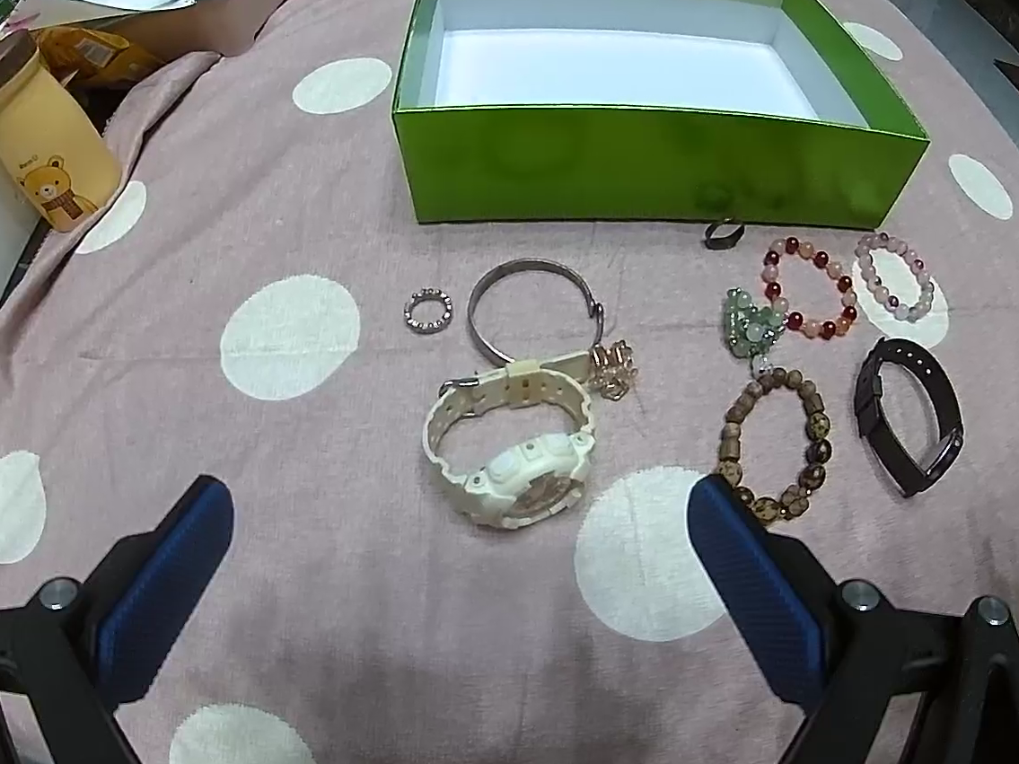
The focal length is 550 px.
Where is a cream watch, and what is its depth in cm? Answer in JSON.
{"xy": [535, 478], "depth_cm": 17.3}
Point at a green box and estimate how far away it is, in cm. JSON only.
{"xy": [715, 81], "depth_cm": 33.3}
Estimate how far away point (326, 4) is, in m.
0.439
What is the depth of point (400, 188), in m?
0.299
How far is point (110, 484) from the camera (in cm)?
21.8
